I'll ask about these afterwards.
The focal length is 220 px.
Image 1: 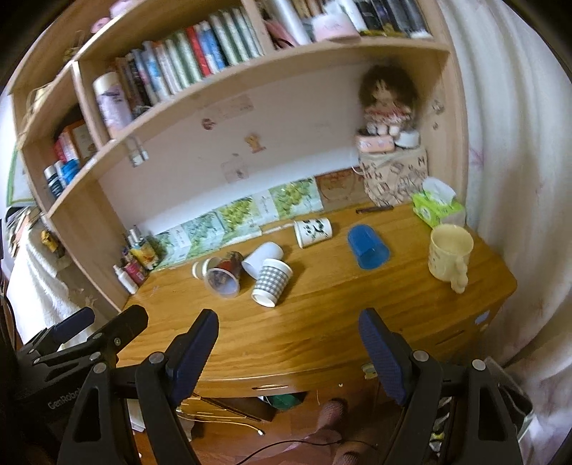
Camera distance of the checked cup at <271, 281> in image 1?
44.1 centimeters
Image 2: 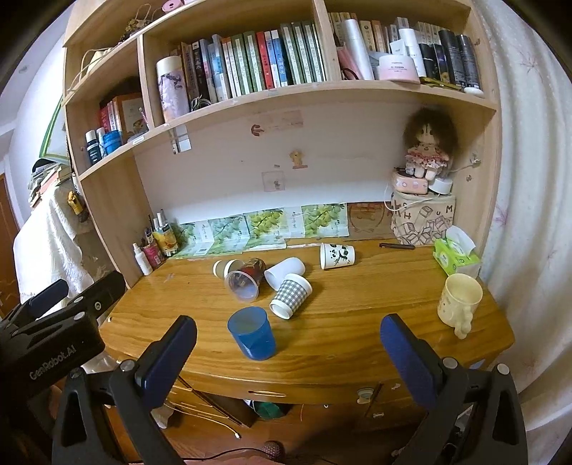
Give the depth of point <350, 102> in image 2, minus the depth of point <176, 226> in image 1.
-23.0 centimeters
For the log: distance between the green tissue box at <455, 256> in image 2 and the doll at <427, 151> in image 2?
30.5 centimeters
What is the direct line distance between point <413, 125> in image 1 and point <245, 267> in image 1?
61.7 centimeters
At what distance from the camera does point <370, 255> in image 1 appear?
43.7 centimeters
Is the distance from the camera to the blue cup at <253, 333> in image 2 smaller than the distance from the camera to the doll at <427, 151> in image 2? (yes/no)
yes
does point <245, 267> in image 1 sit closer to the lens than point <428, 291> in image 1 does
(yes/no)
no
